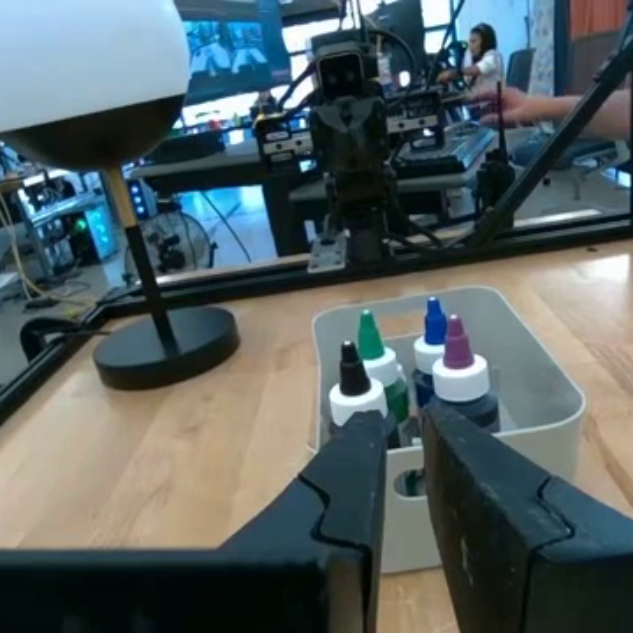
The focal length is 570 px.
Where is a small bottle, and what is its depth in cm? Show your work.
Position in the image: (463, 380)
Opposite edges: (435, 384), (488, 369)
Span in pixels = sqrt((488 - 435)^2 + (384 - 369)^2) = 55 px
Real span ≈ 2.7 cm
Distance = focal length * real span / span in pixels = 570 * 2.7 / 55 = 28.0 cm
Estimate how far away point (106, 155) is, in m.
0.51
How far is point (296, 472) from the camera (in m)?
0.40
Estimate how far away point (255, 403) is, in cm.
50.2
